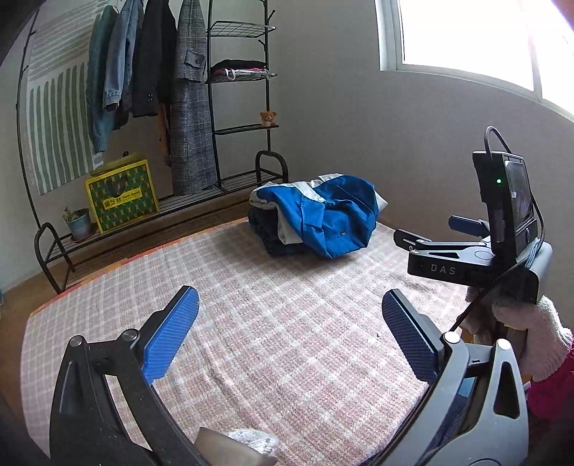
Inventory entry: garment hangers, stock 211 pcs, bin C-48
Question: For this image, determine the depth of the spot at (295, 237). In centimeters, please.
Answer: 47.7 cm

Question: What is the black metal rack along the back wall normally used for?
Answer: It is normally used for hanging clothes and storing things on its shelves.

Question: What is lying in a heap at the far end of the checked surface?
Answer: A bundle of blue and white fabric

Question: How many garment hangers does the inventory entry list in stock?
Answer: The entry lists 211 pcs in stock.

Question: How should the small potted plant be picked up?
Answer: By the pot, keeping it upright

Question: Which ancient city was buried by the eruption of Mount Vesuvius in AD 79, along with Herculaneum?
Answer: Pompeii was buried by that eruption.

Question: Is the pink checked blanket at (273, 323) farther from the camera than the spot at (292, 72)?
Answer: no

